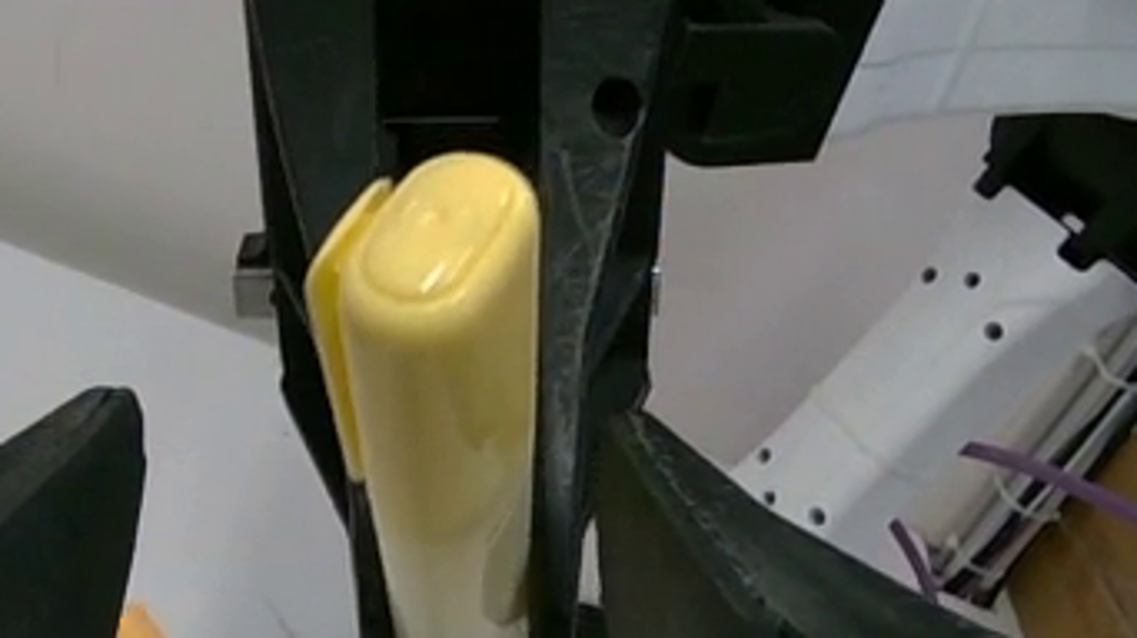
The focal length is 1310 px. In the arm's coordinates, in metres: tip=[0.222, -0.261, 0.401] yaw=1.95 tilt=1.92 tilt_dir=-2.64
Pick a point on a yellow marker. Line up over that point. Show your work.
Yellow marker: pixel (423, 280)
Spot straight below the gripper: below the picture
Offset right in the picture ≈ -0.003 m
Offset up in the picture ≈ -0.020 m (measured parallel to the ground, though from here the point appears above the landing spot)
Picture right, in the arm's axes = (cos(yaw), sin(yaw)) = (cos(1.95), sin(1.95)) = (-0.370, 0.929)
Picture up, in the arm's axes = (-sin(yaw), cos(yaw)) = (-0.929, -0.370)
Move = offset right × picture right + offset up × picture up = -0.003 × (-0.370, 0.929) + (-0.020) × (-0.929, -0.370) = (0.020, 0.005) m
New position = tip + move = (0.222, -0.261) + (0.020, 0.005) = (0.242, -0.256) m
Distance to move = √(0.020² + 0.005²) = 0.021 m
Already lined up (within 0.02 m)? 0.021 ≥ 0.02, so no
